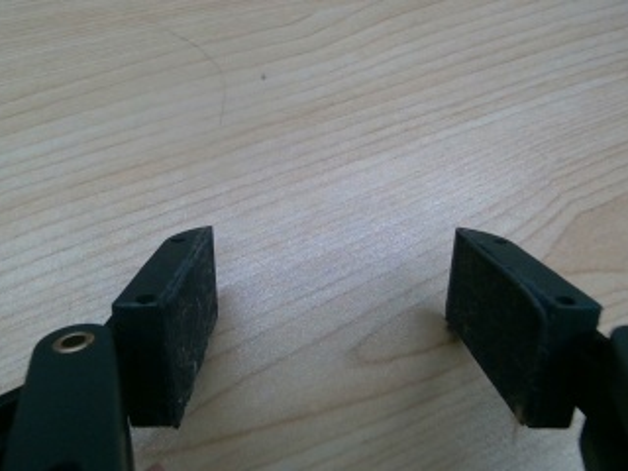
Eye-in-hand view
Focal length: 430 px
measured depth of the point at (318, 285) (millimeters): 142
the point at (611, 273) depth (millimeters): 155
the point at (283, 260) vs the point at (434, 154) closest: point at (283, 260)
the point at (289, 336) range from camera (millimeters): 133
